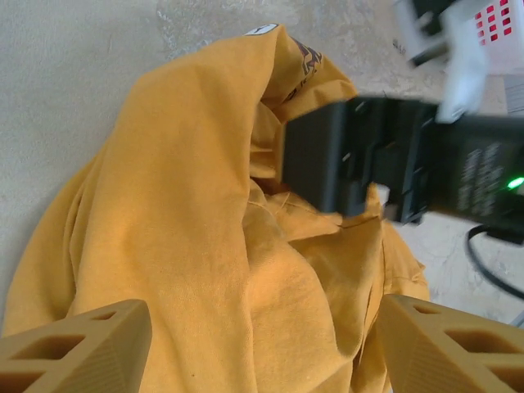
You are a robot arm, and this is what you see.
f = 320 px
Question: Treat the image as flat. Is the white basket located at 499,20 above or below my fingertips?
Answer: The white basket located at 499,20 appears above the fingertips in the image.

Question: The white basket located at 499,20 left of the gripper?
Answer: No

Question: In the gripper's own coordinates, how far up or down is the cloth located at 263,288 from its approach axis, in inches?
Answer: You'd move 1.8in down.

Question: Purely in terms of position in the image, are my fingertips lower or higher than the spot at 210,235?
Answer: The fingertips are lower in the image.

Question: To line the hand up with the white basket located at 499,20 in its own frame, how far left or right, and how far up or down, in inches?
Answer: Shift 10.4in right and 3.6in up.

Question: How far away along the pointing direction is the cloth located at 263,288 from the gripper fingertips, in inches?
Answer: Around 2.3in forward.

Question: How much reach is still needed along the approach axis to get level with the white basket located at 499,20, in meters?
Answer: 0.332m more.

